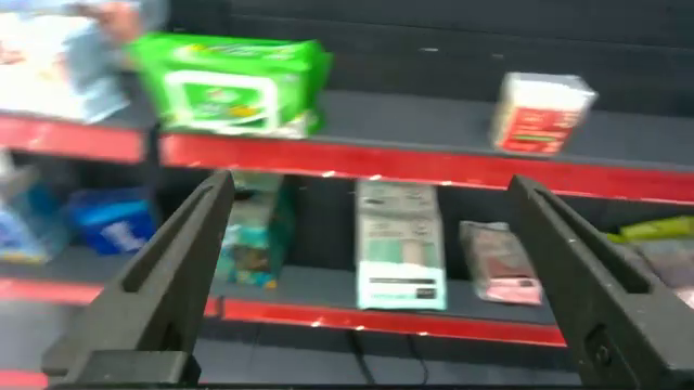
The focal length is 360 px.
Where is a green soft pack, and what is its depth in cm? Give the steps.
Location: (230, 83)
Edges: (145, 82), (321, 90)
Apparent size = sqrt((321 - 145)**2 + (90 - 82)**2) = 176 px
Actual size ~ 19.6 cm
Distance from the camera = focal length * actual size / apparent size = 360 * 19.6 / 176 = 40.1 cm
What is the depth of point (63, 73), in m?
0.39
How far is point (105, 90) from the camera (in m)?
0.44
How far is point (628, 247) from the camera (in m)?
0.86
